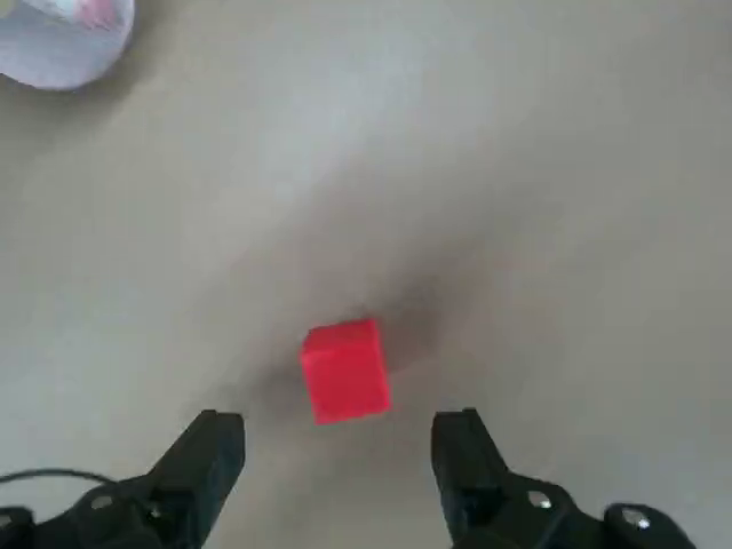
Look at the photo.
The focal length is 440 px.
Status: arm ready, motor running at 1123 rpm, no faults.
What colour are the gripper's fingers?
The gripper's fingers are black.
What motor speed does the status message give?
1123 rpm
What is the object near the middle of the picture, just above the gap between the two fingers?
A red block
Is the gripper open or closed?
The gripper is open.
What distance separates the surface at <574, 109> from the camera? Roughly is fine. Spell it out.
Two hundred seven millimetres
